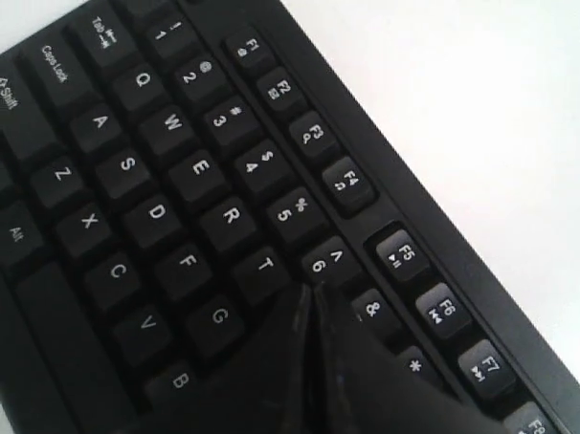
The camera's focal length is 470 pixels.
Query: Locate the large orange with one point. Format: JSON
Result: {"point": null}
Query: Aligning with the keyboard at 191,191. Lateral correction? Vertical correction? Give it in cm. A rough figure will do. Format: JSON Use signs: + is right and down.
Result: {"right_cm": -4, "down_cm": -3}
